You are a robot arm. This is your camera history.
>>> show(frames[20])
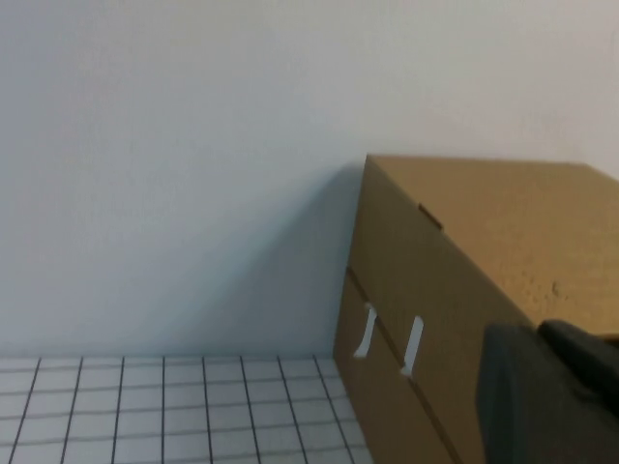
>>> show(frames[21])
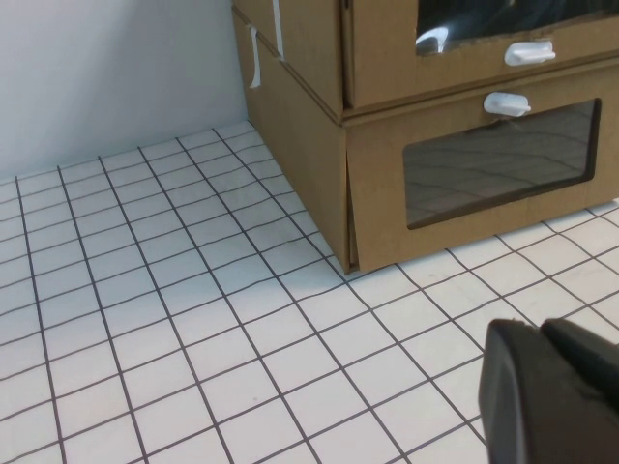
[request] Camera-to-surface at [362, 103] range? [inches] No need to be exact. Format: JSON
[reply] {"value_in": 16}
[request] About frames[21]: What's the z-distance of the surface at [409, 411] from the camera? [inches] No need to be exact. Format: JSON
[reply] {"value_in": 15}
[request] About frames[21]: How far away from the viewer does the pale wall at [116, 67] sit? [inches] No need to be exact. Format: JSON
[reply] {"value_in": 27}
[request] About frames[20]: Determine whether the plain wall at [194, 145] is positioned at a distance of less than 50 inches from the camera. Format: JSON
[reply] {"value": true}
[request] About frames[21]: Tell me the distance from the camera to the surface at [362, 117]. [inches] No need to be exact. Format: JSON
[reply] {"value_in": 17}
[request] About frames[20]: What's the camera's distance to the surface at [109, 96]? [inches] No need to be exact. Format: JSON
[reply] {"value_in": 24}
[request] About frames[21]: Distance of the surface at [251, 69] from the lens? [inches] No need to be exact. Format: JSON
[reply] {"value_in": 26}
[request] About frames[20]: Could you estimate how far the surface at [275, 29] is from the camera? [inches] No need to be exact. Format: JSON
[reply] {"value_in": 24}
